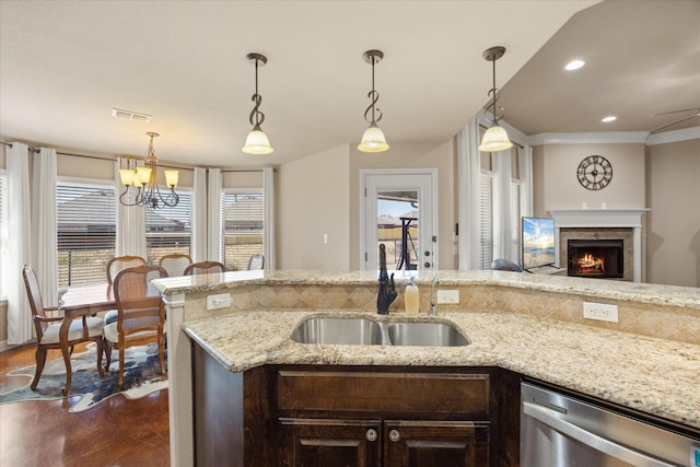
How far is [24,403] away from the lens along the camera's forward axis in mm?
2623

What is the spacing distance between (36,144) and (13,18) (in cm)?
320

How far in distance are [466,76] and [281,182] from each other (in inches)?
149

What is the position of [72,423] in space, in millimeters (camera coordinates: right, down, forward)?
(-1992, 1367, 2352)

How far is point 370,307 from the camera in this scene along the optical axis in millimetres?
1848

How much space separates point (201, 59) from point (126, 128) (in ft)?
6.60

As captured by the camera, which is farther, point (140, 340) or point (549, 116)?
point (549, 116)

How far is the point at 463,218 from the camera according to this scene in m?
4.10

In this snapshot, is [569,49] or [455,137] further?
[455,137]

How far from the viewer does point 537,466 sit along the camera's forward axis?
42.7 inches

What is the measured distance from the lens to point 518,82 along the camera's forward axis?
3.56 m

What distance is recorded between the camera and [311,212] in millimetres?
4941

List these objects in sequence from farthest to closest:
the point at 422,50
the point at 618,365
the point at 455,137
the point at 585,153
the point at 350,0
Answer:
the point at 585,153 → the point at 455,137 → the point at 422,50 → the point at 350,0 → the point at 618,365

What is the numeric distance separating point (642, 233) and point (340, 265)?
5.30 meters

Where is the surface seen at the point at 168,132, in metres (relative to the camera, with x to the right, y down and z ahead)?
(-2.06, -1.15, 3.73)

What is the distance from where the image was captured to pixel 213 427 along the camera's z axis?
140cm

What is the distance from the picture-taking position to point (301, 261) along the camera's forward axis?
5191mm

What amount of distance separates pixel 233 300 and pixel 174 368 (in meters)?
0.42

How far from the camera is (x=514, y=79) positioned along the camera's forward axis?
3471 millimetres

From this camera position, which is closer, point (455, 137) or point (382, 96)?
point (382, 96)

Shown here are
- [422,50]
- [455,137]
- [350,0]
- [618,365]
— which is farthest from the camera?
[455,137]

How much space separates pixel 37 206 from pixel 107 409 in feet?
9.87

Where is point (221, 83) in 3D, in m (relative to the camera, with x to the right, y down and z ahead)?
(-0.99, -1.15, 2.52)
